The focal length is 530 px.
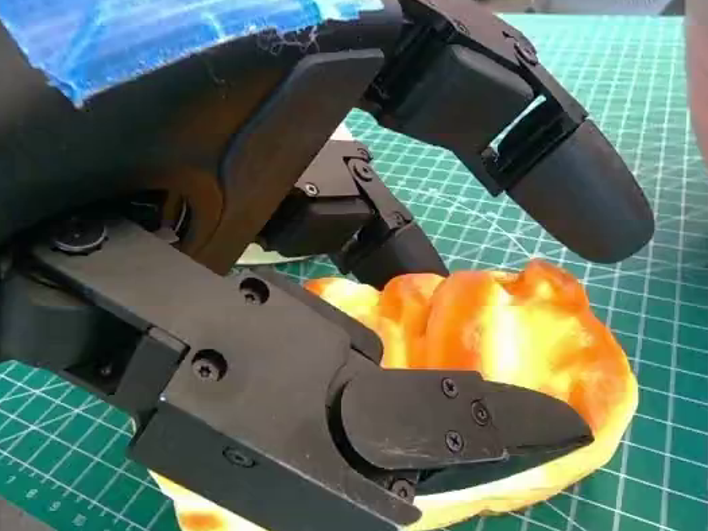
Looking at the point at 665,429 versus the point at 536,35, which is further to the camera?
the point at 536,35

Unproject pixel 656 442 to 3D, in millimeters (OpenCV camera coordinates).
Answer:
(79, 46, 134)

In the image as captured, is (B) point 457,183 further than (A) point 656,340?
Yes

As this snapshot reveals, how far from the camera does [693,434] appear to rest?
0.441ft

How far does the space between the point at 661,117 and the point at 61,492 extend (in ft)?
0.964

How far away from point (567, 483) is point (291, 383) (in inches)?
3.38

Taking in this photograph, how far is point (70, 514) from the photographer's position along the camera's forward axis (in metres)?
0.144

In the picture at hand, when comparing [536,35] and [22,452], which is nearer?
[22,452]

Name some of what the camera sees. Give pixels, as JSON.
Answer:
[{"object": "bread", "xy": [509, 345]}]

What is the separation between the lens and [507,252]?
19.8cm

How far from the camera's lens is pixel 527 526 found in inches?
4.87

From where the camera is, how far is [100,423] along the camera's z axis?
6.48 inches

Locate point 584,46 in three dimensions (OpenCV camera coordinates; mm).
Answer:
(152, -144, 341)

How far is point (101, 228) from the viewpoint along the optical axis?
6.1 cm

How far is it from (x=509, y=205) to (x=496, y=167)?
3.46 inches

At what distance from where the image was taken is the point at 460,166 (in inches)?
9.73

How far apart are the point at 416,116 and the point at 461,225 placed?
104 millimetres

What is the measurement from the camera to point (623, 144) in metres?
0.244
